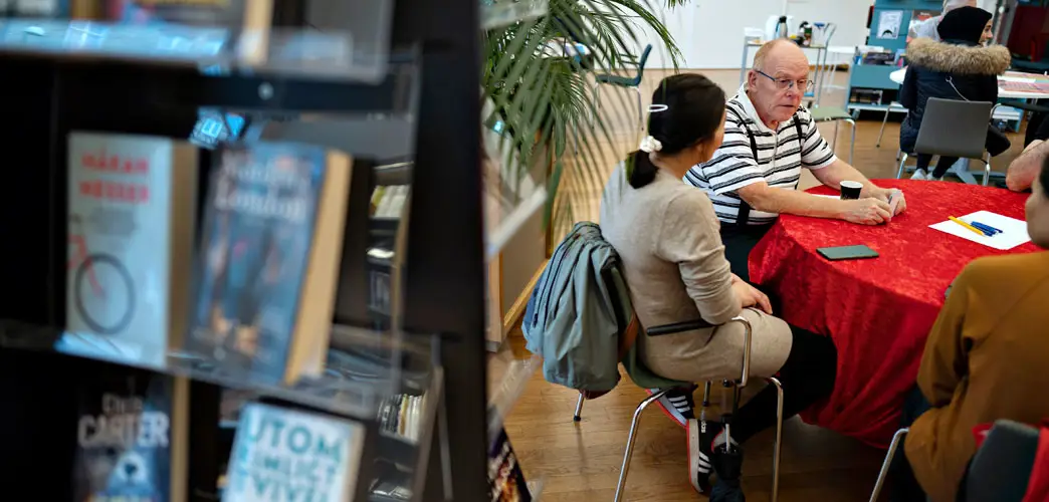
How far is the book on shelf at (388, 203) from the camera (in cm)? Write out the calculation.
Endpoints: (371, 200), (406, 200)
Real size ~ 3.6 cm
Size in the image = 406 - 371 = 35 px
Focal length ~ 660 px
Depth = focal length * real size / size in the image = 660 * 3.6 / 35 = 67.9 cm
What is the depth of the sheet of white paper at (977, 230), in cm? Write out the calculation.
Endpoints: (929, 226), (1029, 241)
Real size ~ 31.6 cm
Size in the image = sqrt((1029 - 929)**2 + (241 - 226)**2) = 101 px
Depth = focal length * real size / size in the image = 660 * 31.6 / 101 = 206.5 cm
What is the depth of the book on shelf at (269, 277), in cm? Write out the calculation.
Endpoints: (285, 143), (255, 380)
Real size ~ 22.5 cm
Size in the image = sqrt((285 - 255)**2 + (380 - 143)**2) = 239 px
Depth = focal length * real size / size in the image = 660 * 22.5 / 239 = 62.1 cm
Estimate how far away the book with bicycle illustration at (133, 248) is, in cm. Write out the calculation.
Endpoints: (133, 134), (122, 356)
Real size ~ 22.6 cm
Size in the image = sqrt((133 - 122)**2 + (356 - 134)**2) = 222 px
Depth = focal length * real size / size in the image = 660 * 22.6 / 222 = 67.2 cm
